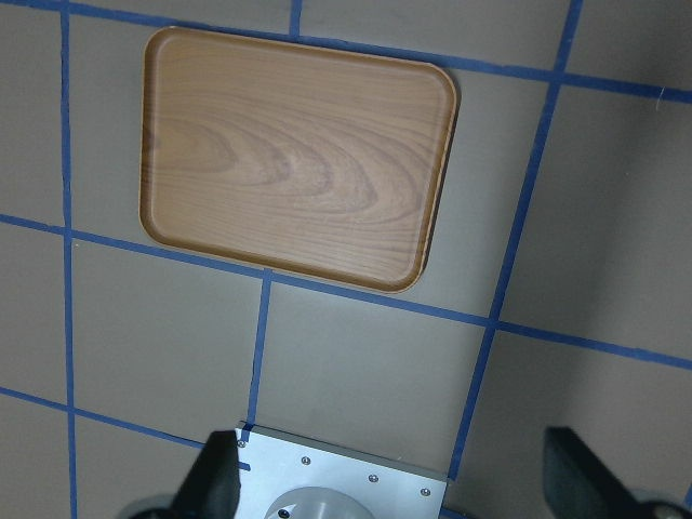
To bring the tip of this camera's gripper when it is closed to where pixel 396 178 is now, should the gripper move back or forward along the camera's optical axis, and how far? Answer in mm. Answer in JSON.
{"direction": "forward", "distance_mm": 323}

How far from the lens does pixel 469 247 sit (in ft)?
1.61

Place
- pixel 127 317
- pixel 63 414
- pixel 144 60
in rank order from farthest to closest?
pixel 63 414, pixel 127 317, pixel 144 60

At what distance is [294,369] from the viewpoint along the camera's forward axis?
56.4 cm

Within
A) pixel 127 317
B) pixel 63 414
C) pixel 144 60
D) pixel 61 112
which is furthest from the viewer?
pixel 63 414

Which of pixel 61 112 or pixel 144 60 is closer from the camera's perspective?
pixel 144 60

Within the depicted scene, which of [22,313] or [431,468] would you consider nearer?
[431,468]

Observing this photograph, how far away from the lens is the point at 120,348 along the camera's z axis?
0.60 metres

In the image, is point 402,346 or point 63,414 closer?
point 402,346

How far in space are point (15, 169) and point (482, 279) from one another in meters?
0.53

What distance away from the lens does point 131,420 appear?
62.8cm

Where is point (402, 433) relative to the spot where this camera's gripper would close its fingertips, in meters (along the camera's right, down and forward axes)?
(0.046, 0.137, 0.400)

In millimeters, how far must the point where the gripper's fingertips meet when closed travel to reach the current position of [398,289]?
356

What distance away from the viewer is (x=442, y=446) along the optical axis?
1.821ft

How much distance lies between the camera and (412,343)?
529 millimetres

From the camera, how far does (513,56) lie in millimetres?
437

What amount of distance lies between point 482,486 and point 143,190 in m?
0.49

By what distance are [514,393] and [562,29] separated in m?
0.35

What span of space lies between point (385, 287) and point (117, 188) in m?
0.31

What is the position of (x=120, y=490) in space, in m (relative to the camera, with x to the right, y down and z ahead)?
(-0.307, 0.309, 0.664)

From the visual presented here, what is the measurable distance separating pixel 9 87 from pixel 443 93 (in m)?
0.46

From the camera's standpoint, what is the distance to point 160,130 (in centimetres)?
51.5

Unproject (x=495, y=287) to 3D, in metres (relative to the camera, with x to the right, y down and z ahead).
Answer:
(0.144, 0.028, 0.496)

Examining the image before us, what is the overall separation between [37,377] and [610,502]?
70.7 centimetres

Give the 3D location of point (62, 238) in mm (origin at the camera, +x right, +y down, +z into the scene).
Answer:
(-332, -23, 574)

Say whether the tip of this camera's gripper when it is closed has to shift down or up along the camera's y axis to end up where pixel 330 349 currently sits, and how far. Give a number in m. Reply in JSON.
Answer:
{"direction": "down", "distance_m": 0.042}

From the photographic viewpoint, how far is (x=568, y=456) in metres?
0.13
